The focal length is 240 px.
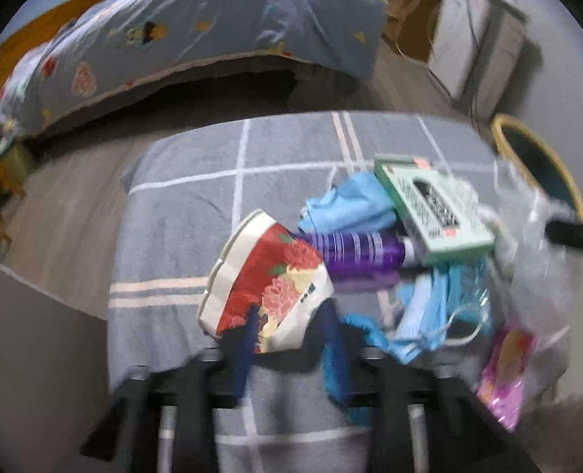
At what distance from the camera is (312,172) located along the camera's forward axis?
0.802 ft

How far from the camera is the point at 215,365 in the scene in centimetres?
7.1

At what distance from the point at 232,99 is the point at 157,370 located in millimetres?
833

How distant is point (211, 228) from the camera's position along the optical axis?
8.35 inches

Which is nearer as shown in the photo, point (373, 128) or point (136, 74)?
point (373, 128)

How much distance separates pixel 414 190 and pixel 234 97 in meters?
0.775

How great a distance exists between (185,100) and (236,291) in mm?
904

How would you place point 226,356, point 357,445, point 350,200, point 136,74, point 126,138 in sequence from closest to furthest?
point 226,356, point 357,445, point 350,200, point 136,74, point 126,138

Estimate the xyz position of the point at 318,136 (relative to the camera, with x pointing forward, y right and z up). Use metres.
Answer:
(0.272, 0.032, 0.120)

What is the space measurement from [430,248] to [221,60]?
0.679m

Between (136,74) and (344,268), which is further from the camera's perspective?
(136,74)

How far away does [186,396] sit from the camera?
0.178 ft

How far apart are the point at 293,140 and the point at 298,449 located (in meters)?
0.299

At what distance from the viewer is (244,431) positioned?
0.128 m

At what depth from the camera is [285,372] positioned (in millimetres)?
152

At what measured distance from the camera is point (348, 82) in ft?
2.023

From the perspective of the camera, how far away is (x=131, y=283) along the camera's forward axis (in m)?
0.183

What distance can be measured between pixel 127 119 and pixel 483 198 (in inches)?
44.30

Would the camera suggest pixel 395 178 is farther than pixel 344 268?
Yes

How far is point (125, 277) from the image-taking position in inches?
7.29

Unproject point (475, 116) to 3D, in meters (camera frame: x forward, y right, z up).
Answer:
(0.749, 0.813, 0.547)

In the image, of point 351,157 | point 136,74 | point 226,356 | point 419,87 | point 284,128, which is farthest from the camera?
point 419,87

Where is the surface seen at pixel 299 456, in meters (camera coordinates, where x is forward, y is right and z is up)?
(0.117, 0.005, -0.153)
